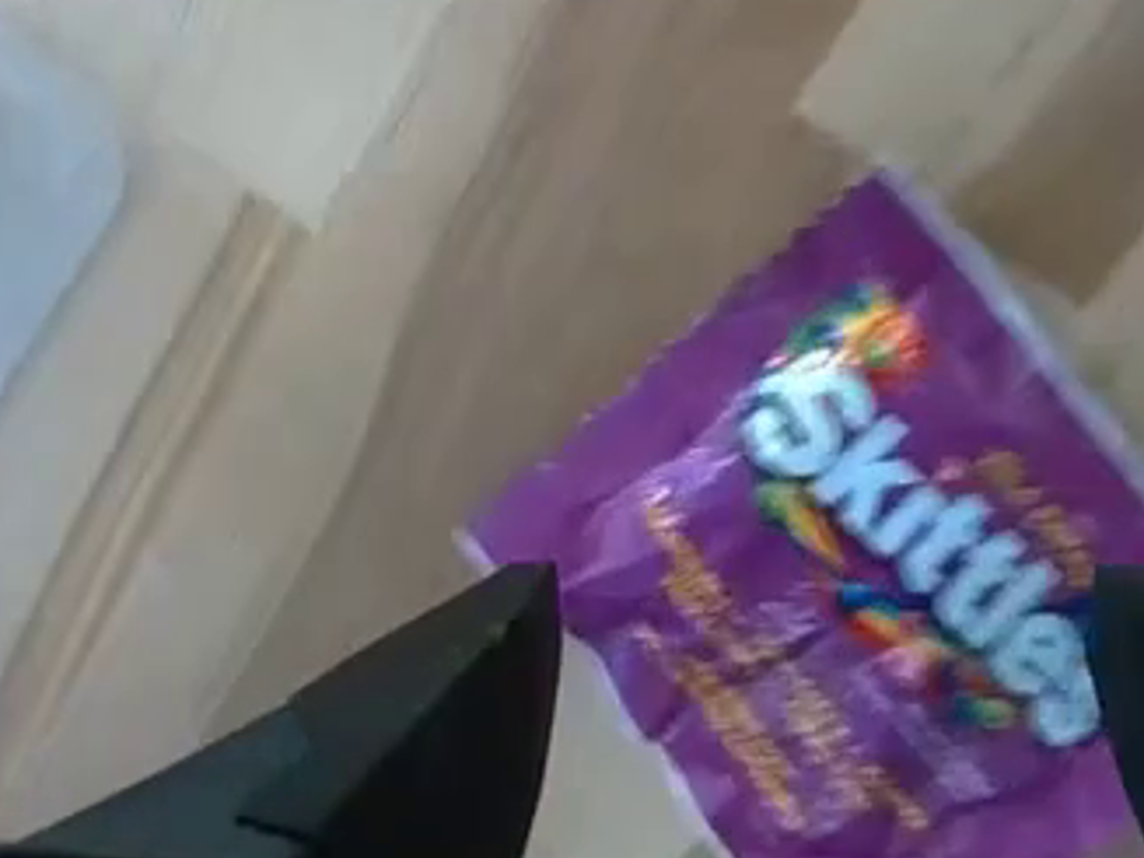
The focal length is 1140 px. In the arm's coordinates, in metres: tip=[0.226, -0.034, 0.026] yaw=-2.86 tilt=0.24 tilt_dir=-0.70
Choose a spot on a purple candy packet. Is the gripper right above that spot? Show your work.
Purple candy packet: at (837, 639)
Going straight down, the gripper lands at: (855, 540)
Offset right in the image: about -0.003 m
Offset up in the image: about -0.013 m
Image right, in the arm's axes = (cos(yaw), sin(yaw)) = (cos(-2.86), sin(-2.86)) = (-0.961, -0.278)
Image up, in the arm's axes = (-sin(yaw), cos(yaw)) = (0.278, -0.961)
Move = offset right * image right + offset up * image up = -0.003 * (-0.961, -0.278) + (-0.013) * (0.278, -0.961) = (-0.001, 0.013) m
Target = tip + move = (0.226, -0.034) + (-0.001, 0.013) = (0.225, -0.021) m
Length of the move = sqrt((-0.001)^2 + 0.013^2) = 0.013 m
Lined up (within 0.02 m)? 0.013 < 0.02, so yes
